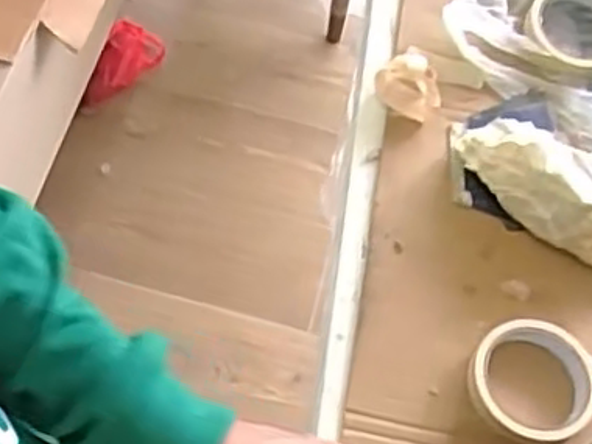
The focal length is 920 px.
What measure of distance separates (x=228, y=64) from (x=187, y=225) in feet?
1.13

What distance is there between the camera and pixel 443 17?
0.90m

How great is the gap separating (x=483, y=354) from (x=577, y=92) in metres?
0.28

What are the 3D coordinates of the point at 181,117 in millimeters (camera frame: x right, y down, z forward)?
(-216, -197, 1724)

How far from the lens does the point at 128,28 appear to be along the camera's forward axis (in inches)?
67.72

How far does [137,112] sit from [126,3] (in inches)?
10.74

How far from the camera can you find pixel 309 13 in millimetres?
1830

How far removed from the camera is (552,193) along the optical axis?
0.78m

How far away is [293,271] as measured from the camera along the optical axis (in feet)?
5.37

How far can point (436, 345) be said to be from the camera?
768 millimetres

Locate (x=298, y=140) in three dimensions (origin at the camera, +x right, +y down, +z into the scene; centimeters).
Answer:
(0.4, -15.2, 172.9)

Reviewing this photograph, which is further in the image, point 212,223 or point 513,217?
point 212,223

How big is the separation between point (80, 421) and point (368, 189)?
0.43 metres

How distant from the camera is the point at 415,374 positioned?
759 millimetres

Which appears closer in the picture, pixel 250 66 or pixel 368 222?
pixel 368 222

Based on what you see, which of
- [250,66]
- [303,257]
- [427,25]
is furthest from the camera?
[250,66]

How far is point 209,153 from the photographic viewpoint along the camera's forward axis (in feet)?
5.55

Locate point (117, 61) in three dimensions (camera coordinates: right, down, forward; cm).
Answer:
(-33.5, -30.2, 170.8)

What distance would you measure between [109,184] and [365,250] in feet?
3.19

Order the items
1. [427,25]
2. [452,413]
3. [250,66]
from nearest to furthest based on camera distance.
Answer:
[452,413], [427,25], [250,66]

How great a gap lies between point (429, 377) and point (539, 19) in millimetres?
372

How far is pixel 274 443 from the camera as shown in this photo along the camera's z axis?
1.520 ft

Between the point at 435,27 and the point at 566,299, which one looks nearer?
the point at 566,299
